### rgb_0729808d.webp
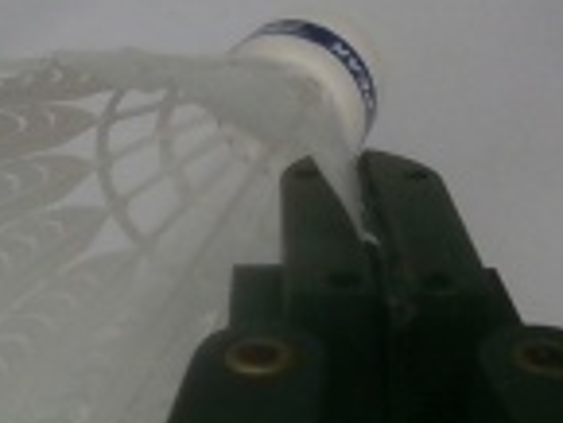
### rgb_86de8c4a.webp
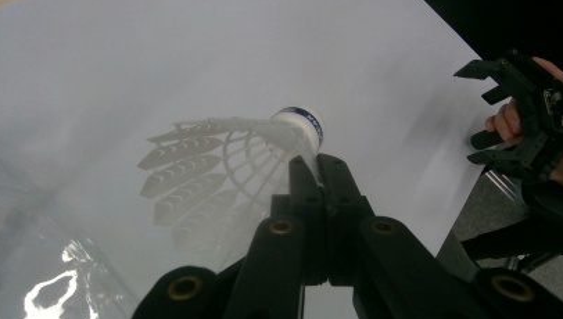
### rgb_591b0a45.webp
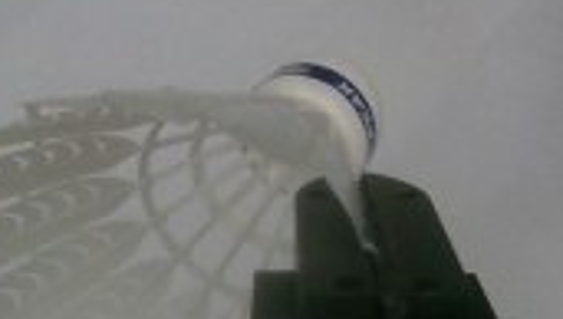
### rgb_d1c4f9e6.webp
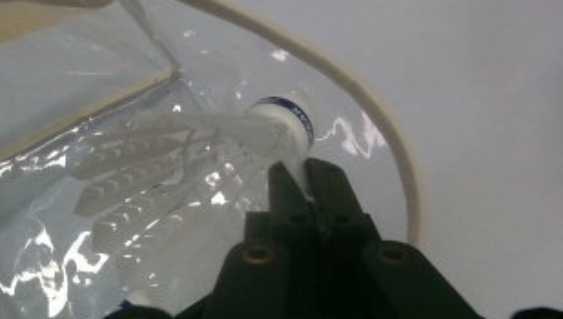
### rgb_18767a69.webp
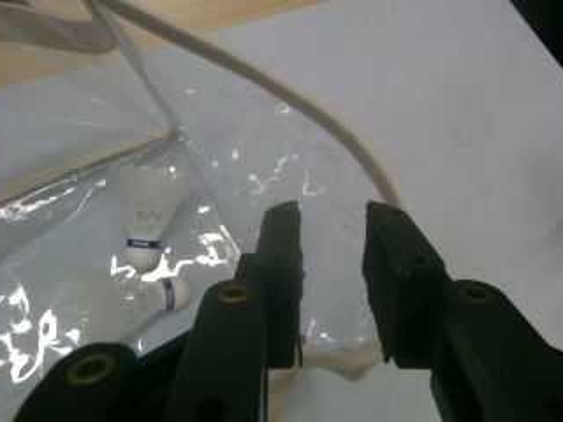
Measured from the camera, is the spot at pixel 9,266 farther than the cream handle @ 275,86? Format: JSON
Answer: {"result": true}
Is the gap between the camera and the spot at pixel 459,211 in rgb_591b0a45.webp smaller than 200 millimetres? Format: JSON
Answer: {"result": false}
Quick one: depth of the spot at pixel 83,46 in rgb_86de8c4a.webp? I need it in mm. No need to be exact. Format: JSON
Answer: {"result_mm": 295}
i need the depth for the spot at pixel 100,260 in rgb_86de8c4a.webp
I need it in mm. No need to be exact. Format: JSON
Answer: {"result_mm": 252}
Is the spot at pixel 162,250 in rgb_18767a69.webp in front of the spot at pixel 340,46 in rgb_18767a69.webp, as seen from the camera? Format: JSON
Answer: {"result": true}
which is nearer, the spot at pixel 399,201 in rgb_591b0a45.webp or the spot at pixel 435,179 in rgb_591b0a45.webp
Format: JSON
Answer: {"result": "spot at pixel 399,201 in rgb_591b0a45.webp"}
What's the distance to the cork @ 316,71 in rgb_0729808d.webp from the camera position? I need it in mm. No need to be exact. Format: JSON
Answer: {"result_mm": 135}
